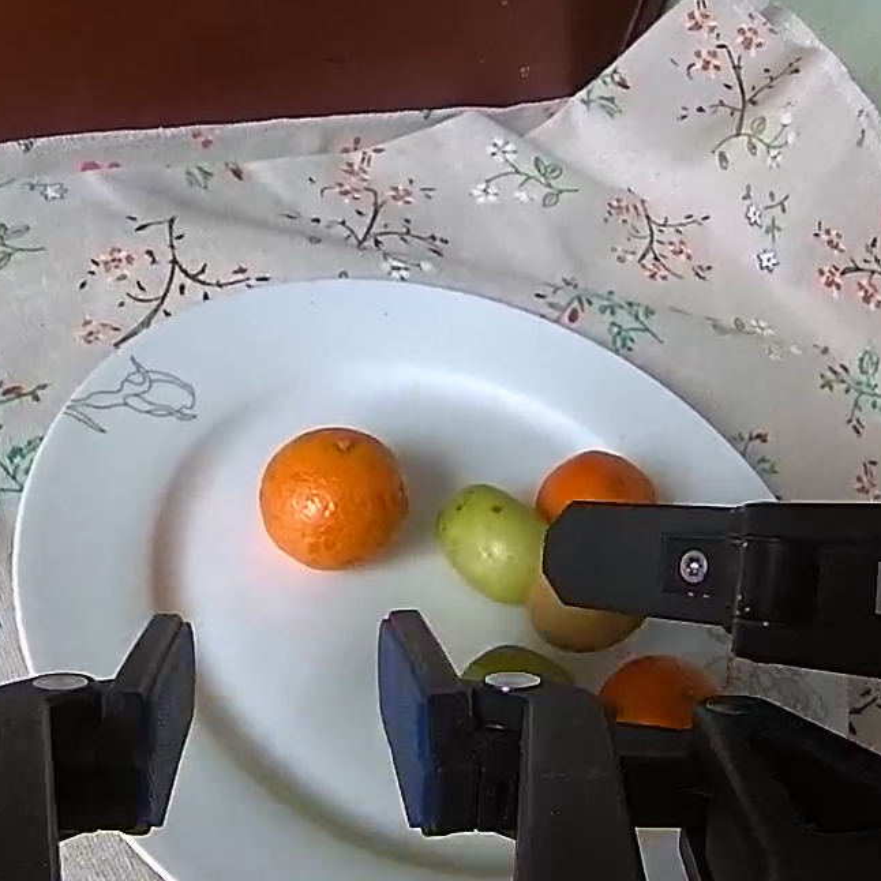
### If you use the green fruit @ (490, 532) as a reference, is the tangerine @ (330, 488) on the left or the right in the photo?
left

### The green fruit @ (490, 532) is fixed in place; which horizontal direction should the white plate @ (141, 501) be shifted to reach it?
right

### Does the width of the tangerine @ (330, 488) exceed 1.6 cm? Return a boolean.
True

